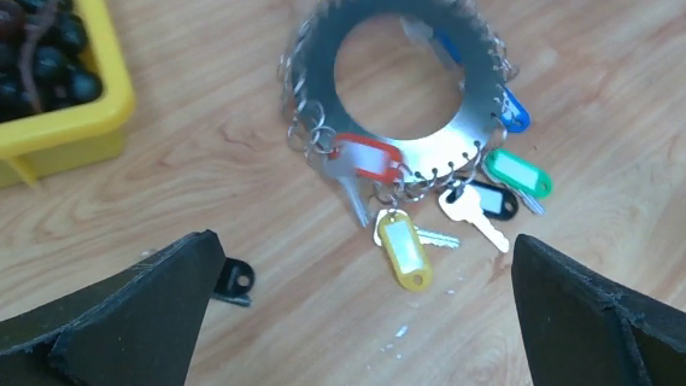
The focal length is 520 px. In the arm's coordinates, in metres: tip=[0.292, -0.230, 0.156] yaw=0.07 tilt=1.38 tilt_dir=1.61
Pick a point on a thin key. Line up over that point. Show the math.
Thin key: at (339, 170)
Spot straight below the gripper: (321, 344)
Gap right in the picture ≈ 0.006 m
Gap up in the picture ≈ 0.101 m
Picture right, in the arm's axes = (cos(yaw), sin(yaw)) = (cos(0.07), sin(0.07)) = (0.998, 0.070)
Picture up, in the arm's axes = (-sin(yaw), cos(yaw)) = (-0.070, 0.998)
Move = gap right × picture right + gap up × picture up = 0.006 × (0.998, 0.070) + 0.101 × (-0.070, 0.998) = (-0.001, 0.101) m
Target = tip + move = (0.292, -0.230) + (-0.001, 0.101) = (0.291, -0.129) m
Length of the move = √((-0.001)² + 0.101²) = 0.101 m
Lined up to begin with (within 0.02 m)? 0.101 ≥ 0.02, so no
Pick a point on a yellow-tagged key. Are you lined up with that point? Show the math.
Yellow-tagged key: at (396, 230)
Spot straight below the gripper: (321, 344)
Gap right in the picture ≈ 0.041 m
Gap up in the picture ≈ 0.064 m
Picture right, in the arm's axes = (cos(yaw), sin(yaw)) = (cos(0.07), sin(0.07)) = (0.998, 0.070)
Picture up, in the arm's axes = (-sin(yaw), cos(yaw)) = (-0.070, 0.998)
Move = gap right × picture right + gap up × picture up = 0.041 × (0.998, 0.070) + 0.064 × (-0.070, 0.998) = (0.036, 0.067) m
Target = tip + move = (0.292, -0.230) + (0.036, 0.067) = (0.328, -0.163) m
Length of the move = √(0.036² + 0.067²) = 0.076 m
Lined up (within 0.02 m)? 0.076 ≥ 0.02, so no
